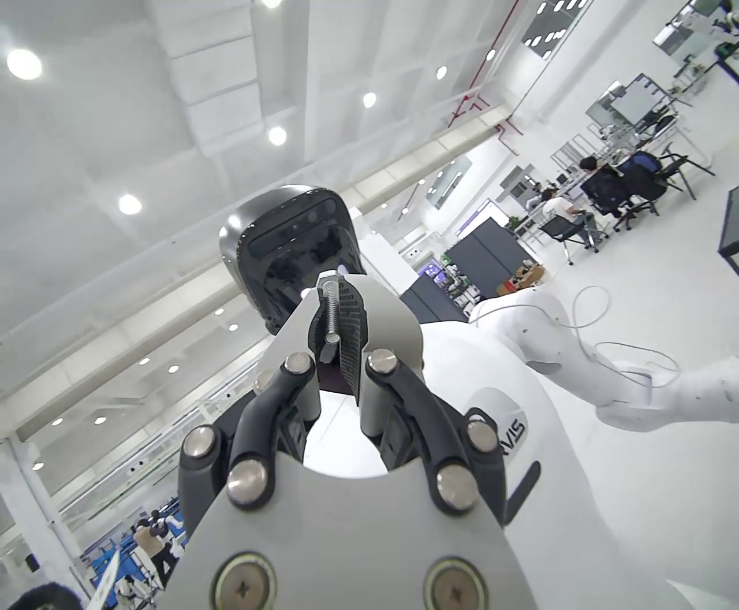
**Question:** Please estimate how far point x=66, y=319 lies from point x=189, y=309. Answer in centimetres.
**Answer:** About 150.5 centimetres apart.

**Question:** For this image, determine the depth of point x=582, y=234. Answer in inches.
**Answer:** 155.2 inches from the camera.

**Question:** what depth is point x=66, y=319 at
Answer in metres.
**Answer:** Roughly 3.575 metres from the viewpoint.

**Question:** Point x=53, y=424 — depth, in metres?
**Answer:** Roughly 4.052 metres.

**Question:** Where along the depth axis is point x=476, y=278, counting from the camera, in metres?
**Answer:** I'd estimate 4.159 metres.

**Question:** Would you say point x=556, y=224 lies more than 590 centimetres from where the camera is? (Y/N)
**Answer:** N

